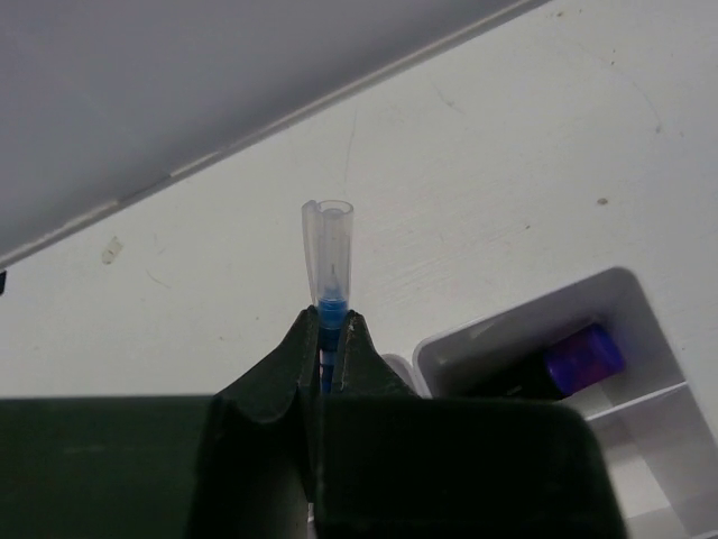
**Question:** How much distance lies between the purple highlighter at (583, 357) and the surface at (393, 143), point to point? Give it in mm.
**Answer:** 261 millimeters.

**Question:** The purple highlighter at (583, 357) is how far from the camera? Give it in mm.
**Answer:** 219 millimeters.

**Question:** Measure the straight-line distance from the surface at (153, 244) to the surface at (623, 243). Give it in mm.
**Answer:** 424 millimeters.

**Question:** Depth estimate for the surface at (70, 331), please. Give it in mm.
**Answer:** 444 millimeters.

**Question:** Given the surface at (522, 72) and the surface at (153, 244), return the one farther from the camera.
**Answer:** The surface at (153, 244).

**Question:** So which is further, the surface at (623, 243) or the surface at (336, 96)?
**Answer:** The surface at (336, 96).

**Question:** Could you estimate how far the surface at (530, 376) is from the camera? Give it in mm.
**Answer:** 241 millimeters.

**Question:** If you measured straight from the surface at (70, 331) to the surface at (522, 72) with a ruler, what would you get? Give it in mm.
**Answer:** 504 millimeters.

